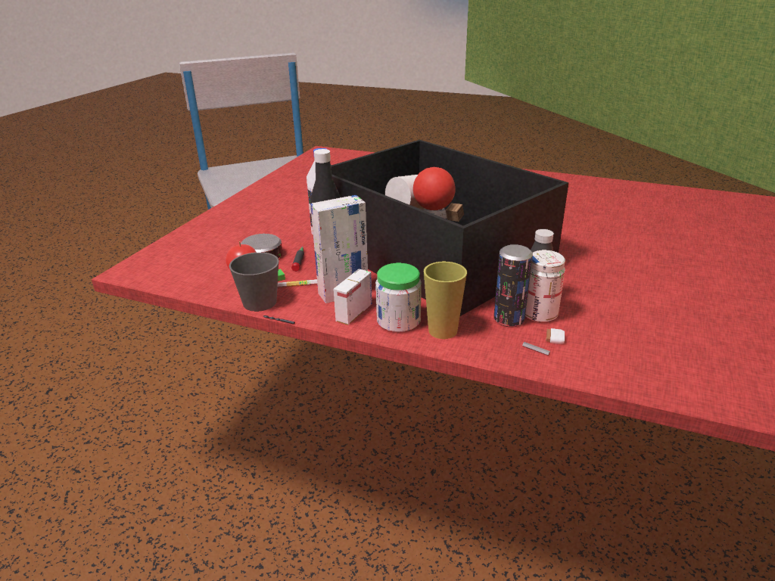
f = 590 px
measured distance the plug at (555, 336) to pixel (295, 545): 82.1 centimetres
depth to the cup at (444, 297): 93.2 centimetres
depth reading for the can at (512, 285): 96.3 centimetres
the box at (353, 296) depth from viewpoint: 101.1 centimetres
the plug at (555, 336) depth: 96.4 centimetres
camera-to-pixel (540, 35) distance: 471.3 centimetres
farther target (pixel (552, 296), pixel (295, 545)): pixel (295, 545)
